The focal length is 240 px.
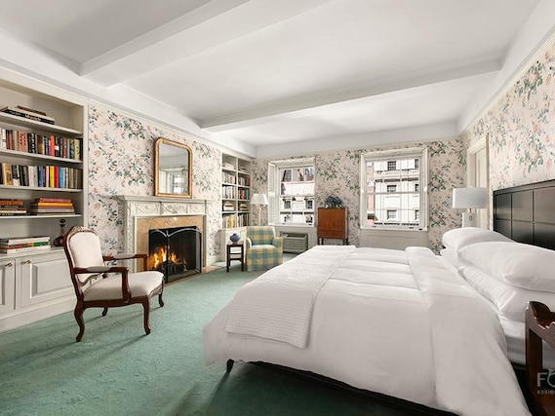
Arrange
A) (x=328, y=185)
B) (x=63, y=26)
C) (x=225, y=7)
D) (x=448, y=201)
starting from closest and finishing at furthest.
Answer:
1. (x=225, y=7)
2. (x=63, y=26)
3. (x=448, y=201)
4. (x=328, y=185)

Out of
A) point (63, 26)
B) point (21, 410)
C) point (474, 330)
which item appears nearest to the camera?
point (474, 330)

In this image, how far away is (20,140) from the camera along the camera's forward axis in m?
2.55

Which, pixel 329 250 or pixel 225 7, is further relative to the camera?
pixel 329 250

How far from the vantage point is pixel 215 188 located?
5.08m

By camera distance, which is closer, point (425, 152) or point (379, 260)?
point (379, 260)

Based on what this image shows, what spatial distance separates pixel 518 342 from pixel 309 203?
195 inches

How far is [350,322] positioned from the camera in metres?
1.32

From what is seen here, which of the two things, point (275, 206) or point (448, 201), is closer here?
point (448, 201)

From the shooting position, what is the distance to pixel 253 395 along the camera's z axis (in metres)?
1.48

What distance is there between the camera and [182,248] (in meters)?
4.32

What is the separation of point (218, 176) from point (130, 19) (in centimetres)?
317

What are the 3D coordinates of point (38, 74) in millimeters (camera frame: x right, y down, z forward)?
(-2364, -1330, 2517)

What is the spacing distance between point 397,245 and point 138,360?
458 cm

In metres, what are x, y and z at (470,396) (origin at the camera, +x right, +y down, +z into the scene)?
(0.84, 0.82, 1.02)

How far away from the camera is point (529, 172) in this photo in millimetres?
2084

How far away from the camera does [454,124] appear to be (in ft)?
13.9

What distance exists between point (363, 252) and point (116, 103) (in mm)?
3578

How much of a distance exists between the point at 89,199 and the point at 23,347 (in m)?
1.60

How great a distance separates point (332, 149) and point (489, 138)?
9.28ft

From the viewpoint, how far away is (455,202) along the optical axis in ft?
9.42

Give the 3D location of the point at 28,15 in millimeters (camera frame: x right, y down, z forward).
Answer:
(-2055, -1604, 2106)

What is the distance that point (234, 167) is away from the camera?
576 cm
